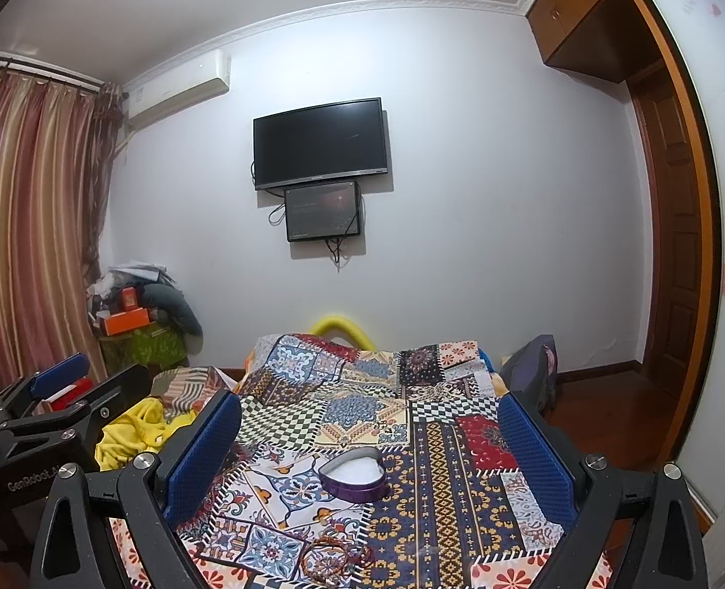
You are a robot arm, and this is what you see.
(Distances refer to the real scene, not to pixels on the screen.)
Between the point at [469, 289] and the point at [188, 366], the distance is 184 cm.
Between the point at [188, 366] and the point at [453, 235], the greater distance from the camera belongs to the point at [188, 366].
The dark bag at [535, 373] is at a depth of 136 cm.
The camera is separated from the point at [392, 205] by 160 cm.
From the point at [506, 265] to the dark bag at [535, 373] it is 60 cm.
From where the picture was taken, the point at [578, 161] is about 142 cm away.
